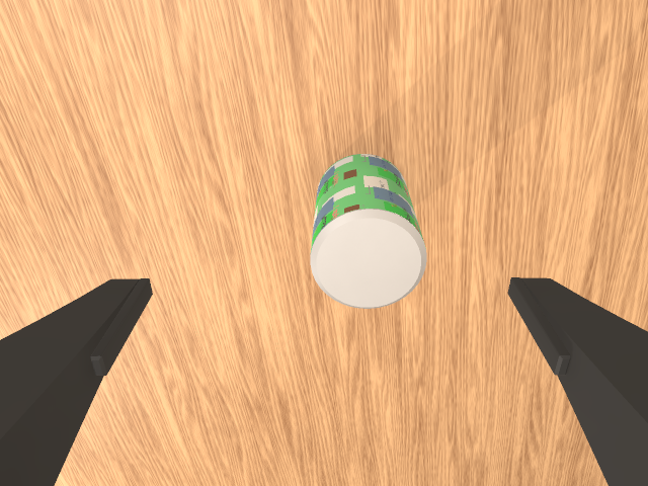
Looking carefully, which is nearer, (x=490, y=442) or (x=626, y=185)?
(x=626, y=185)

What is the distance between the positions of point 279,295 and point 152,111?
19.2cm

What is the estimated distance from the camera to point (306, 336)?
0.476 metres

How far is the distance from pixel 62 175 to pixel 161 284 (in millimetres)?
124

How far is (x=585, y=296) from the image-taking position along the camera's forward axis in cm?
44.4

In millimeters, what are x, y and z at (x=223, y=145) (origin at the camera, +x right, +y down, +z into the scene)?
(-80, -77, 384)

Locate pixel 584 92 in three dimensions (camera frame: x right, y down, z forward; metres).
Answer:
(0.192, -0.111, 0.356)

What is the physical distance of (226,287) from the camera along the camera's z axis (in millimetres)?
450

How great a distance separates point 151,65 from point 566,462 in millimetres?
591

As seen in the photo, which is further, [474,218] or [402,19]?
[474,218]

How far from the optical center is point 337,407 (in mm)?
523

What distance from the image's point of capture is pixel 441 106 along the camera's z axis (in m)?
0.364

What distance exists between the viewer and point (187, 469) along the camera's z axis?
1.904ft

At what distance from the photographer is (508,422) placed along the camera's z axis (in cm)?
52.7

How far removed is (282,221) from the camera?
415mm

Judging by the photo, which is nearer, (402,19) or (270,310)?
(402,19)

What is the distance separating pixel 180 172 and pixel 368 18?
187 mm
